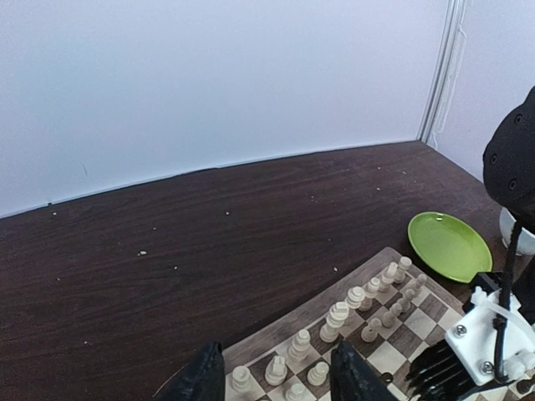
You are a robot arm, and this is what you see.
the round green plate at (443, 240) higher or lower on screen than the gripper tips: higher
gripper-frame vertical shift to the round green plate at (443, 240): 4.7 inches down
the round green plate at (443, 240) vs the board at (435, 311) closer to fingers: the board
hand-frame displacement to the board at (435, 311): 7.0 inches right, then 5.0 inches down, then 5.3 inches forward
